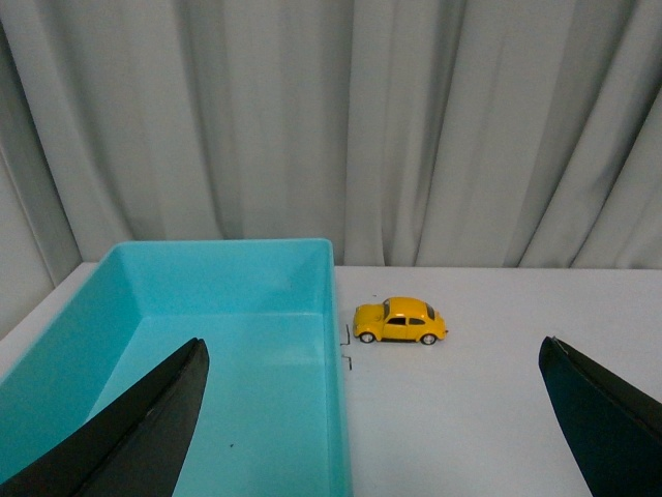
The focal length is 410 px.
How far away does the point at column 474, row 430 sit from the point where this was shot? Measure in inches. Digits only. 14.7
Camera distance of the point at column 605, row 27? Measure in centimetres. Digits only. 43.1
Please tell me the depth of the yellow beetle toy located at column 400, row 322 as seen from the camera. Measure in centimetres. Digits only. 45.2
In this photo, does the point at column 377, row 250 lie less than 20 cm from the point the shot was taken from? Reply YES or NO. NO.
